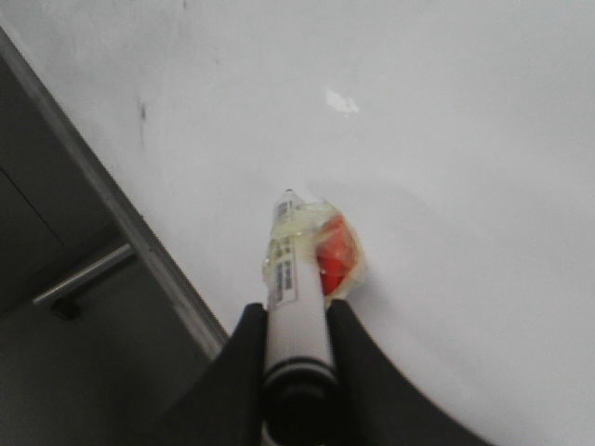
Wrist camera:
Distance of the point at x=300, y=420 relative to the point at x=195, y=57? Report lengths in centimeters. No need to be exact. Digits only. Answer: 25
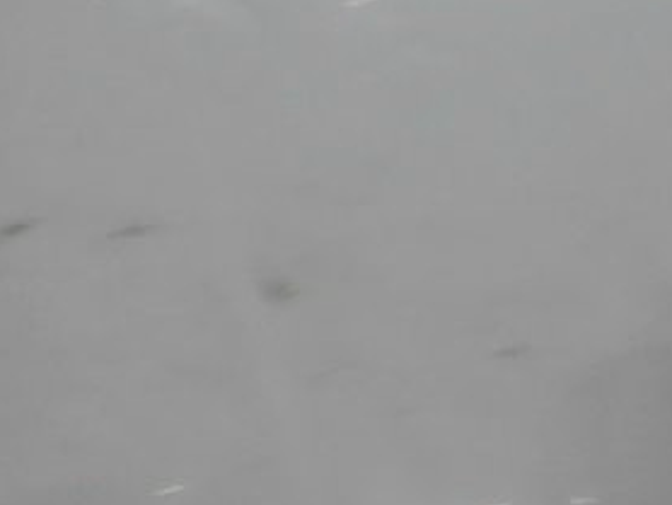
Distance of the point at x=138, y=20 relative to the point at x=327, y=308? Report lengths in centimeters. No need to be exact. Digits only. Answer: 7
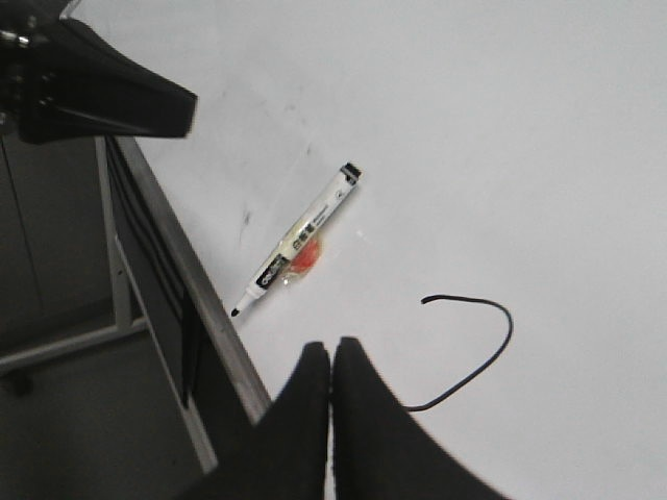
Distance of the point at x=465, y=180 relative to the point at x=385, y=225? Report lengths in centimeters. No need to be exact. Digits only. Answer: 6
